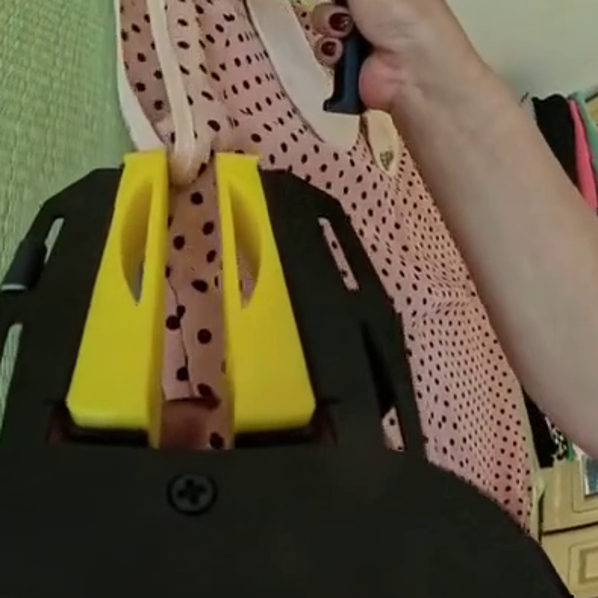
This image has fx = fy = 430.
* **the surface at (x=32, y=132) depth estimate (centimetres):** 15
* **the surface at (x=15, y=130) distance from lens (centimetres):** 15
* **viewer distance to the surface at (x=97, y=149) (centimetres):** 18
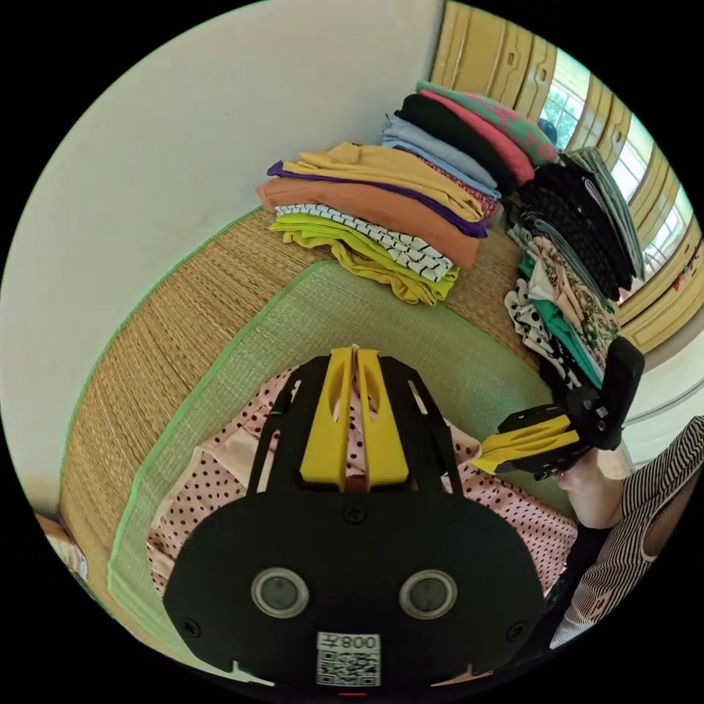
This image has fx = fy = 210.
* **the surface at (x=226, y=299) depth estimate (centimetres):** 30
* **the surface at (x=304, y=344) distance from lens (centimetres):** 28
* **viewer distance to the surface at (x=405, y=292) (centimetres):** 30
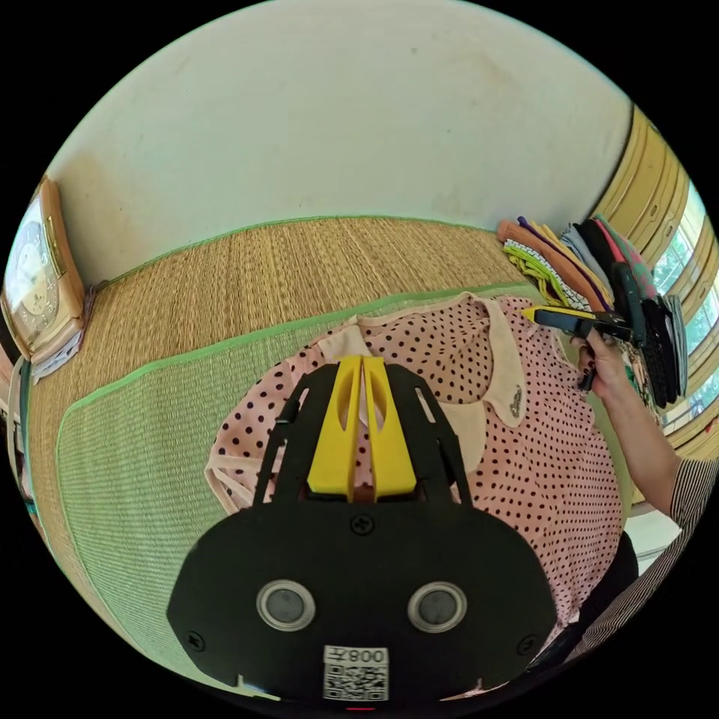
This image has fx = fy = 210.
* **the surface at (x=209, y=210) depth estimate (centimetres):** 27
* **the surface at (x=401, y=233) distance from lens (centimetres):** 41
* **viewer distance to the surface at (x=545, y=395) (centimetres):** 28
